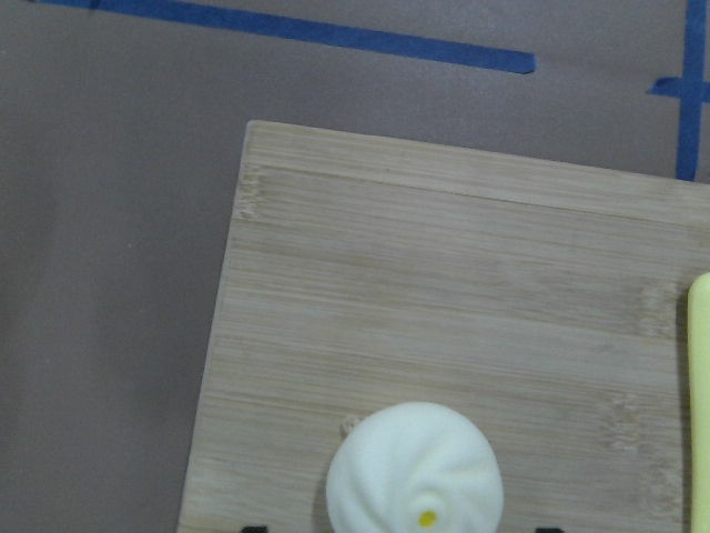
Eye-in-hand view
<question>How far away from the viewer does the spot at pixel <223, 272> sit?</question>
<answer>approximately 19.7 centimeters</answer>
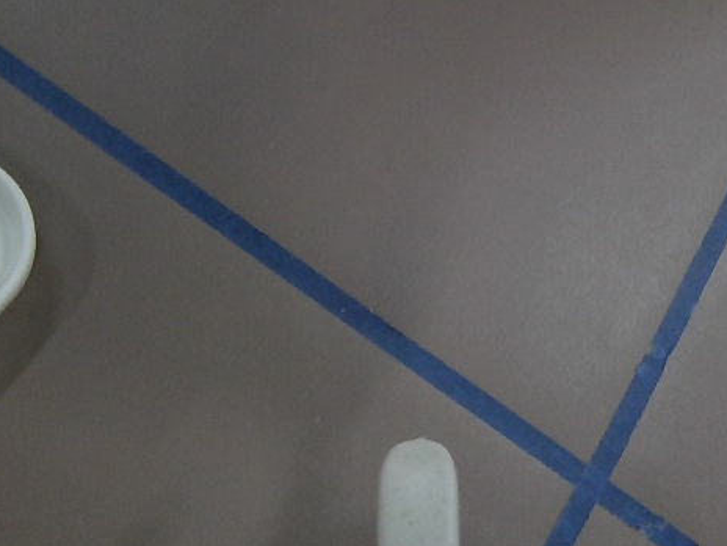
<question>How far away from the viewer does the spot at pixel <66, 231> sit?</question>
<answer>approximately 25.6 centimeters</answer>
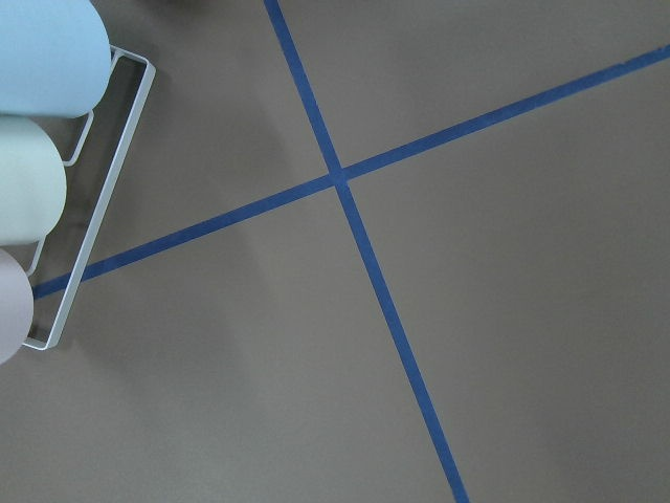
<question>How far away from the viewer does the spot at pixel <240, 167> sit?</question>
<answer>approximately 36.2 centimeters</answer>
